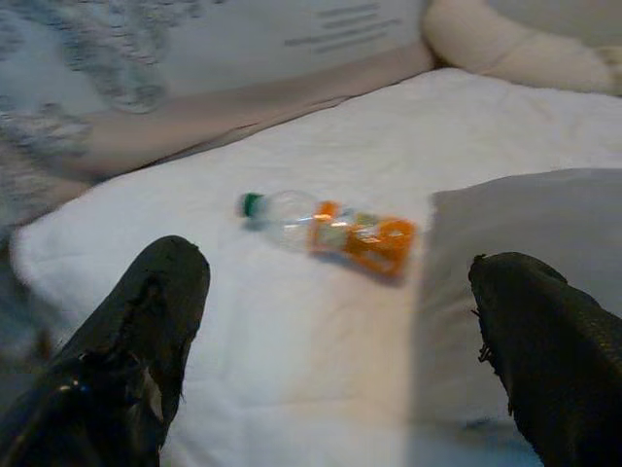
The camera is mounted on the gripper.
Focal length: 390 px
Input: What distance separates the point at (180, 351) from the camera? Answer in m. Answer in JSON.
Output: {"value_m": 0.079}
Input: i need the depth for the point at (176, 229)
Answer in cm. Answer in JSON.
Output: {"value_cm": 43.3}
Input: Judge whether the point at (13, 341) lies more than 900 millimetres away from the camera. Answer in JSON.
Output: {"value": false}
